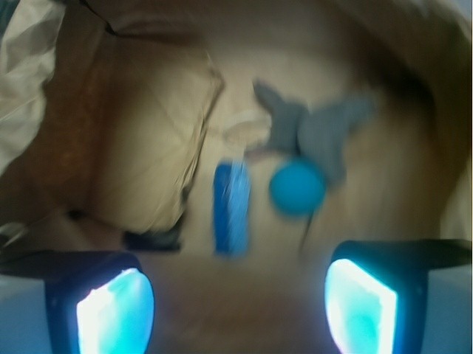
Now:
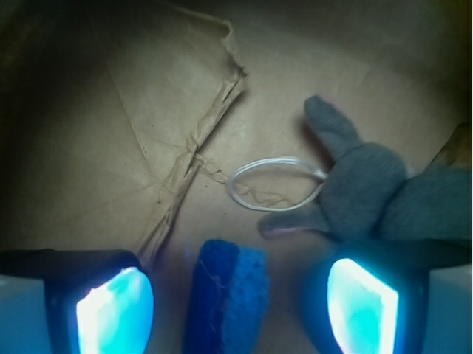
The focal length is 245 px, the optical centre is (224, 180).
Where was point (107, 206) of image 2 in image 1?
[162, 159]
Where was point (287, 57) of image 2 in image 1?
[243, 61]
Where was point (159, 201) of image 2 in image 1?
[188, 152]
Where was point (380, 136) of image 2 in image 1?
[303, 94]
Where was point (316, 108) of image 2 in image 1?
[258, 88]
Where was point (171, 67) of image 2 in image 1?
[182, 79]
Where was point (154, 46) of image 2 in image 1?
[170, 70]
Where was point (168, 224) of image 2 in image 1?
[195, 163]
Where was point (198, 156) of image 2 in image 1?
[205, 124]
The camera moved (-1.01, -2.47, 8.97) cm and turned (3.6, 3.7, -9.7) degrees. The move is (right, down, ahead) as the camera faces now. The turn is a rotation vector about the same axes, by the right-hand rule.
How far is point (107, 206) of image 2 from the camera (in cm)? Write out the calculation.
In image 1: (162, 159)
Lens distortion: small
Corrected for the turn = (162, 159) rotated by (-3.6, -3.7, 9.7) degrees = (148, 163)
Shift in y = 163 - 206 = -43 px
Pixels from centre = 163 - 180 = -17 px
Depth = (focal length * move down - pixels from centre * move ahead) / shift = (245 * (-2.47) - (-17) * 8.97) / (-43) = (-605.15 - (-152.49)) / (-43) = -452.66 / (-43) = 10.5 cm
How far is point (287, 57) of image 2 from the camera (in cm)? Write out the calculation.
In image 1: (243, 61)
Lens distortion: small
Corrected for the turn = (243, 61) rotated by (-3.6, -3.7, 9.7) degrees = (245, 83)
Shift in x = 245 - 287 = -42 px
Pixels from centre = 245 - 224 = 21 px
Depth = (focal length * move right - pixels from centre * move ahead) / shift = (245 * (-1.01) - 21 * 8.97) / (-42) = (-247.45 - 188.37) / (-42) = -435.82 / (-42) = 10.4 cm
